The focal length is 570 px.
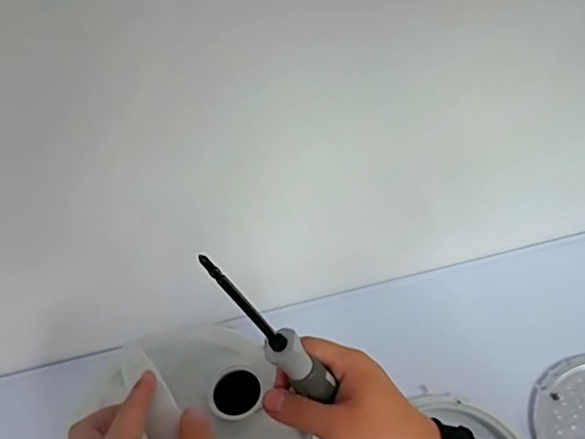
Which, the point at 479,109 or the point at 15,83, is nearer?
the point at 15,83

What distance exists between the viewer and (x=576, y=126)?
0.840 m

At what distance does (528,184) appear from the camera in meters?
0.918

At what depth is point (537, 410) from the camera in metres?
0.643

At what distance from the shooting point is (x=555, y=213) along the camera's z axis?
2.949 ft

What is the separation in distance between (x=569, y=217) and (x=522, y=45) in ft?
0.915

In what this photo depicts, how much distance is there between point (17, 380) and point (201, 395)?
0.460 meters

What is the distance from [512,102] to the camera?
886mm

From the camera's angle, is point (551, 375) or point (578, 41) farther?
point (578, 41)

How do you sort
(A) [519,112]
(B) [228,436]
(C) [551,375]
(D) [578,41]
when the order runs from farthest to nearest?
(A) [519,112]
(D) [578,41]
(C) [551,375]
(B) [228,436]

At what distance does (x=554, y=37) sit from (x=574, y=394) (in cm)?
49.4

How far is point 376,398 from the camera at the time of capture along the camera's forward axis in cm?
40.7

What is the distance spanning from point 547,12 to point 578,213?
31.0cm

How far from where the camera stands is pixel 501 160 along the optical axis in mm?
922

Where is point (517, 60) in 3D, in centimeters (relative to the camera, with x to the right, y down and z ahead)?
(34.5, -24.3, 85.3)

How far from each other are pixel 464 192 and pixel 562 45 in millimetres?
274

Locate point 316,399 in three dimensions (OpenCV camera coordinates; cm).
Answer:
(1.8, 13.4, 42.4)

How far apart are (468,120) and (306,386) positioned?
0.650 m

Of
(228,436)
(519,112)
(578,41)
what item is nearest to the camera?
(228,436)

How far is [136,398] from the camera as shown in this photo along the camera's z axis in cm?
41.4

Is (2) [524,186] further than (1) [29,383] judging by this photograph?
Yes

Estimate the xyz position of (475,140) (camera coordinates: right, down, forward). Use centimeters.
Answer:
(30.6, -13.3, 93.7)

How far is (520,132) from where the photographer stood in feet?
2.941
